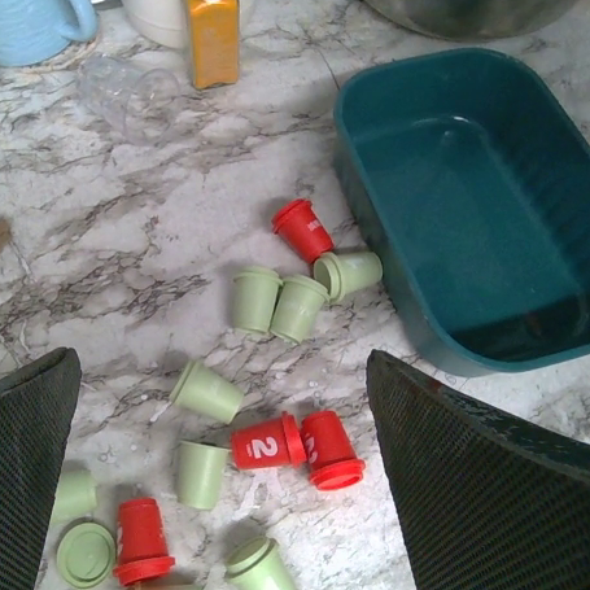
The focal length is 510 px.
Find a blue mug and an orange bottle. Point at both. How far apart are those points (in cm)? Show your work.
Blue mug: pixel (21, 25), depth ≈ 42.9 cm
Orange bottle: pixel (210, 57), depth ≈ 42.6 cm
Gap across the image ≈ 16.4 cm
Depth gap = 42.9 - 42.6 = 0.3 cm
Distance = √(gap across the image² + depth gap²) = √(16.4² + 0.3²) = 16.4 cm
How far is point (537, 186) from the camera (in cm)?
39.4
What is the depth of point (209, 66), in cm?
43.4
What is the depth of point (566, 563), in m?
0.065
